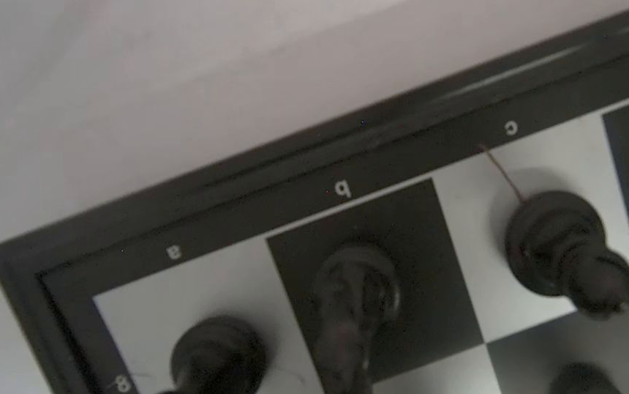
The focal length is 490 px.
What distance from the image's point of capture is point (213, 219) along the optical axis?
0.346ft

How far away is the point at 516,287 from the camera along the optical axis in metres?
0.096

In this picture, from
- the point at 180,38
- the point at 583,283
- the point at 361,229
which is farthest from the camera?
the point at 180,38

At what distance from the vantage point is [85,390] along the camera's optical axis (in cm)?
11.4

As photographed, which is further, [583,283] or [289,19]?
[289,19]

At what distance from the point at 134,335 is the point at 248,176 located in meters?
0.040

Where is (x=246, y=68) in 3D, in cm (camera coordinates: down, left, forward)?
(-2.7, 1.4, 12.0)

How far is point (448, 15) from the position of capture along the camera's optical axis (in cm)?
11.0

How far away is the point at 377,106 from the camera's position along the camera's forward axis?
95 mm

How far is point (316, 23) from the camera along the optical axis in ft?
0.381

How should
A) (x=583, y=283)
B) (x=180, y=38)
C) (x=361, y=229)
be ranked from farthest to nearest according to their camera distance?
(x=180, y=38) > (x=361, y=229) > (x=583, y=283)

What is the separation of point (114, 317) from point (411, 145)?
0.225 feet

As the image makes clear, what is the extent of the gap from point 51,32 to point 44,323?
0.196 feet

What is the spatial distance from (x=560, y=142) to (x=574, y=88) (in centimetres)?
1.0

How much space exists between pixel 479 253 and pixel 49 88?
0.338 ft

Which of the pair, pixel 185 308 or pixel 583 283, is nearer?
pixel 583 283

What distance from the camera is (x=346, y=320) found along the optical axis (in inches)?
2.94

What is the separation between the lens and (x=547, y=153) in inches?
3.58

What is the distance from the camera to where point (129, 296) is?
11.1 centimetres

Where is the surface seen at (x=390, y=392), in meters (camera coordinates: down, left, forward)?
(0.039, -0.017, 0.104)

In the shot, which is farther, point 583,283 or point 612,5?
point 612,5

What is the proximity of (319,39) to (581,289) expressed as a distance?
0.257 ft

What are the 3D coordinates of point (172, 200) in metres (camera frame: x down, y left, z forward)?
(0.001, 0.026, 0.105)
